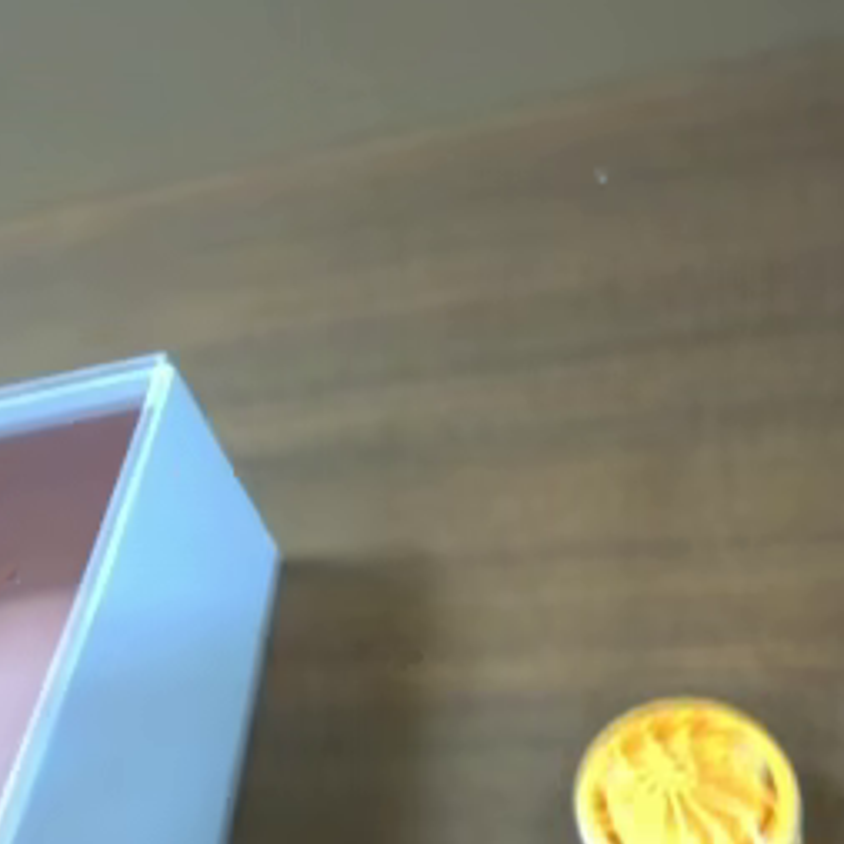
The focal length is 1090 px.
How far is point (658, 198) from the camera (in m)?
0.49
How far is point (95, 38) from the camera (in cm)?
60.2
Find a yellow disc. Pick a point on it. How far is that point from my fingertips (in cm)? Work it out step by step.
Where the fingertips would meet: pixel (434, 830), depth ≈ 9.5 cm
Yellow disc: pixel (688, 802), depth ≈ 25.0 cm
Ahead = object depth − fingertip depth = 25.0 − 9.5 = 15.5 cm
Right of the fingertips ≈ 5.8 cm
Down from the fingertips ≈ 5.1 cm
Distance = √(ahead² + right² + down²) = √(15.5² + 5.8² + 5.1²) = 17.3 cm
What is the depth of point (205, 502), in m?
0.34
